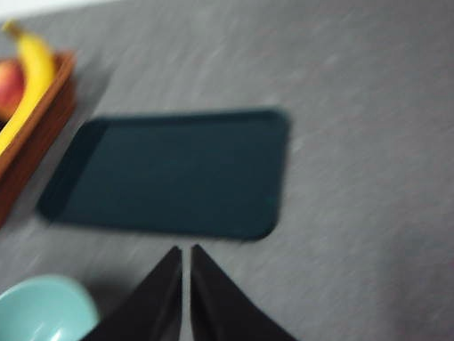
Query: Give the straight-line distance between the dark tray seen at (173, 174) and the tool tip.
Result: 11.8 in, roughly.
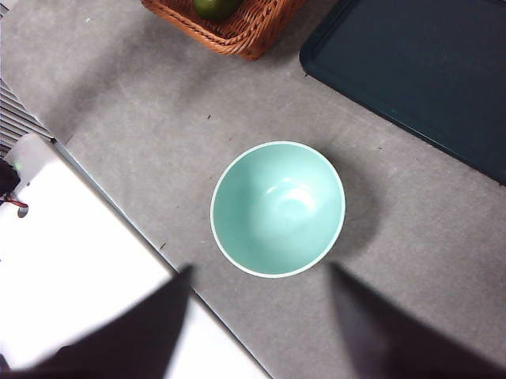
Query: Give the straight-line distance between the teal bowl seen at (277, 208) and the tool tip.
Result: 9.2 in, roughly.
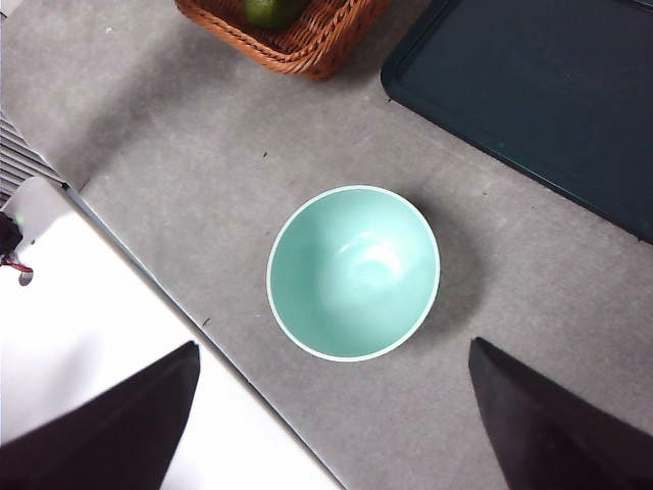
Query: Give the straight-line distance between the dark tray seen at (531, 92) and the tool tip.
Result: 12.2 in, roughly.
